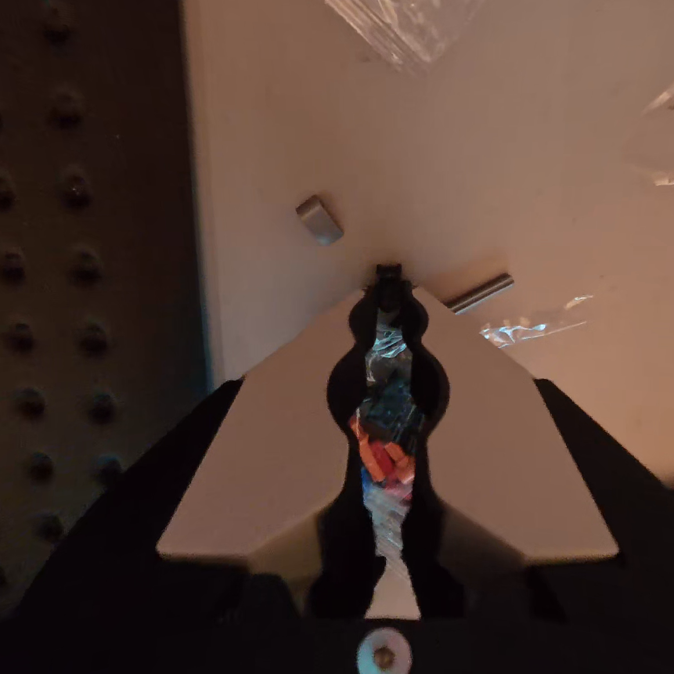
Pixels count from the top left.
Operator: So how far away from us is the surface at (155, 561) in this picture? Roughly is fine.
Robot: 7 cm, roughly.
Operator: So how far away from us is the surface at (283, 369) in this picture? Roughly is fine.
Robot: 10 cm, roughly.
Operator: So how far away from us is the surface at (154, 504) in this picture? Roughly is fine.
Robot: 7 cm, roughly.
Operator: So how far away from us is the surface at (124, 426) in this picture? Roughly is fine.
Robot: 16 cm, roughly.
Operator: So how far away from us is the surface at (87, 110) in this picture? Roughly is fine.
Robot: 14 cm, roughly.
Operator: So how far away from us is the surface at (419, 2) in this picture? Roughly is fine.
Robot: 14 cm, roughly.
